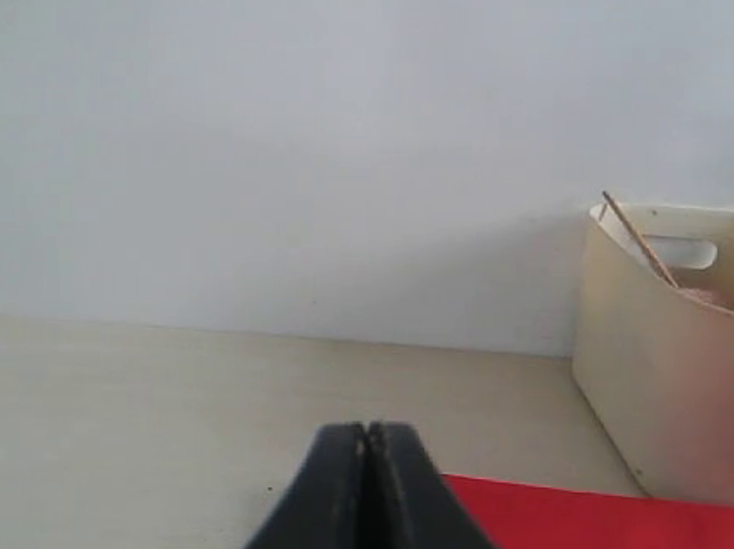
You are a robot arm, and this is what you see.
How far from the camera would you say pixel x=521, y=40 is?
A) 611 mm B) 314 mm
A
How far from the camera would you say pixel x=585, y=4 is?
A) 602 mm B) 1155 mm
A
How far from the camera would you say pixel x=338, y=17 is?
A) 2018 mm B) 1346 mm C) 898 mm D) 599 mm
D
